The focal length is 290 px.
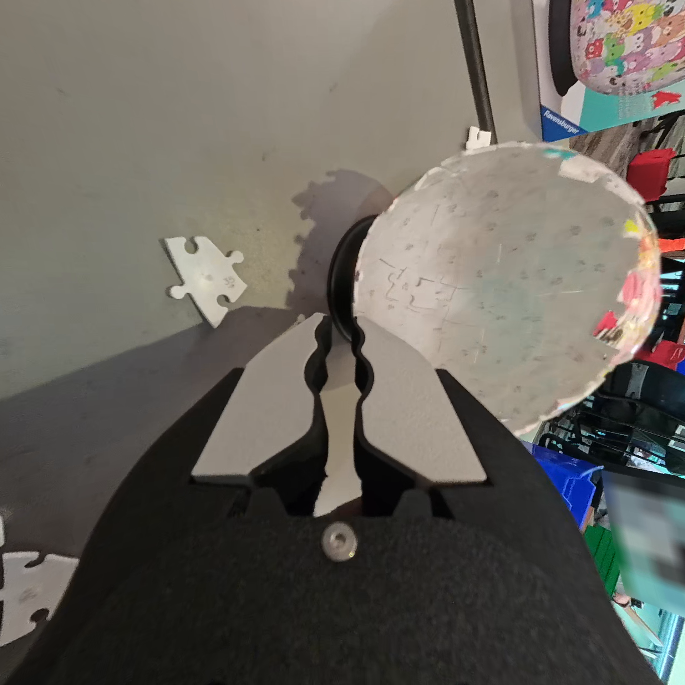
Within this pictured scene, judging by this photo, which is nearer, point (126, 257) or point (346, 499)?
point (126, 257)

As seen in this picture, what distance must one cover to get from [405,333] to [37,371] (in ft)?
0.544

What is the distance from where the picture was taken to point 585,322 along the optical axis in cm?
12.2

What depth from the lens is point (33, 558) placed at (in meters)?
0.111

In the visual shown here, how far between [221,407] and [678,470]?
13.167 feet

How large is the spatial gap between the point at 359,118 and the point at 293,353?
147 millimetres

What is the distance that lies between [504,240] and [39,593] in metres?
0.253

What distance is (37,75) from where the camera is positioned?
0.088 m

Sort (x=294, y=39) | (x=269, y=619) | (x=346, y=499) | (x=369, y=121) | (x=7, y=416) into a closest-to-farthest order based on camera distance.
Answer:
1. (x=269, y=619)
2. (x=7, y=416)
3. (x=294, y=39)
4. (x=369, y=121)
5. (x=346, y=499)

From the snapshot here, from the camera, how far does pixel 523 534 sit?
0.054 m

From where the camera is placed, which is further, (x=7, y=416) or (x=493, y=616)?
(x=7, y=416)

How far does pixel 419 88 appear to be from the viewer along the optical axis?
184 millimetres

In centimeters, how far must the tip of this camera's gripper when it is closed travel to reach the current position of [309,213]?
6.3

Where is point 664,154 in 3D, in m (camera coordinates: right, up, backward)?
(3.157, 1.840, -2.815)

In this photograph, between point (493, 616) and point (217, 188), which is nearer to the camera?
point (493, 616)

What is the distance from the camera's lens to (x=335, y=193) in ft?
0.535

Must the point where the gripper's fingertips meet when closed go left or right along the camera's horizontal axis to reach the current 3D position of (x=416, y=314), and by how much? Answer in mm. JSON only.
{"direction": "right", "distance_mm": 46}

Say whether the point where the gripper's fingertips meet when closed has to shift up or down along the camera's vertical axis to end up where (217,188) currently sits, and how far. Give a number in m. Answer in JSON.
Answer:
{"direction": "up", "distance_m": 0.057}

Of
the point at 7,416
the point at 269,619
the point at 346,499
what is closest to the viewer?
the point at 269,619

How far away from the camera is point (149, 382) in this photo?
0.411ft

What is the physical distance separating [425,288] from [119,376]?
0.517ft

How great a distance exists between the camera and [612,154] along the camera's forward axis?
258.3 cm

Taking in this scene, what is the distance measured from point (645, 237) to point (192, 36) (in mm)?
184

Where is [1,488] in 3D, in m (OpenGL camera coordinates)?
(-0.122, -0.052, -0.103)

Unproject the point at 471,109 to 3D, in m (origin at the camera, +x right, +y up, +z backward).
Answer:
(0.099, 0.179, -0.221)

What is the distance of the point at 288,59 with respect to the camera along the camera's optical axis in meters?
0.132

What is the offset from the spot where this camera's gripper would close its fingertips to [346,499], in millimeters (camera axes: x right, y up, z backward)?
(3, -136, -87)
